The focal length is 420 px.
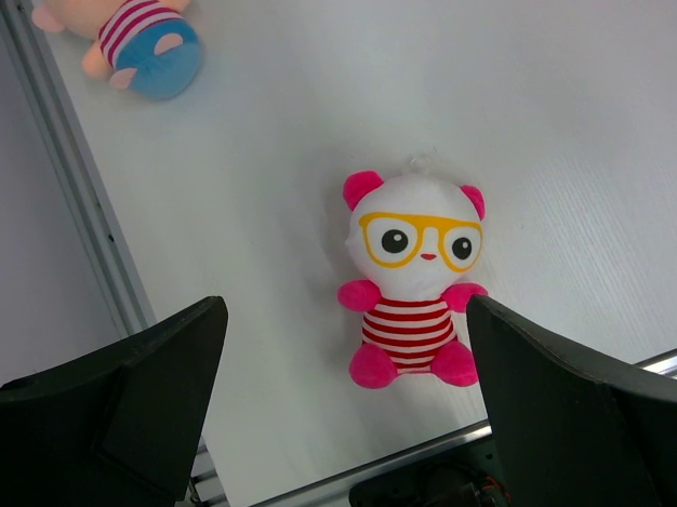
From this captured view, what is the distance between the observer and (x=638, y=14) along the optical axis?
1.331 feet

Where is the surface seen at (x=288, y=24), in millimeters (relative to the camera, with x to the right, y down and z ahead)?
(-54, -246, 449)

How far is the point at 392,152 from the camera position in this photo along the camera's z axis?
43.6 centimetres

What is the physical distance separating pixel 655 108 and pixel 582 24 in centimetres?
11.0

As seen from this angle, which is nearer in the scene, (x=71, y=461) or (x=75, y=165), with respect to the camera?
(x=71, y=461)

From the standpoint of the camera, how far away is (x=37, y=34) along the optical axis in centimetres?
49.7

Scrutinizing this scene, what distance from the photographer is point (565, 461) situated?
0.269 feet

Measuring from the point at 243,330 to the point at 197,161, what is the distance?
0.191m

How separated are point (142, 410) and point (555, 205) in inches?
16.63

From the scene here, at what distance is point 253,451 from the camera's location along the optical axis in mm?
453

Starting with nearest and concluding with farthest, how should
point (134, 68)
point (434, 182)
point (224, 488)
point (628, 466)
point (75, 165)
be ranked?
1. point (628, 466)
2. point (434, 182)
3. point (134, 68)
4. point (224, 488)
5. point (75, 165)

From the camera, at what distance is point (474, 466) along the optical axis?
42.1cm

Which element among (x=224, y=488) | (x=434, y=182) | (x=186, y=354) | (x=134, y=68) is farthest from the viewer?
(x=224, y=488)

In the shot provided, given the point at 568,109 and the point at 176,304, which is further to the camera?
the point at 176,304

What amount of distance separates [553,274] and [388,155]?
20.3 cm

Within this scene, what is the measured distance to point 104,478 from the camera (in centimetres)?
7.7

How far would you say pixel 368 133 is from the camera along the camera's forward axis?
1.441 ft

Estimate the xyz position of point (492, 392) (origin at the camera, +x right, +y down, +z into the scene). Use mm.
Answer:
(45, 41, 123)

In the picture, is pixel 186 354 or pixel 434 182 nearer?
pixel 186 354

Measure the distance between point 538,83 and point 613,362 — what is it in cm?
41.0

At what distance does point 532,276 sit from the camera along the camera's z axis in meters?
0.418

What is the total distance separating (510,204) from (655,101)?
6.66 inches

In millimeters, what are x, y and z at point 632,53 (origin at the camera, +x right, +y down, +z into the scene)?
(288, -196, 406)
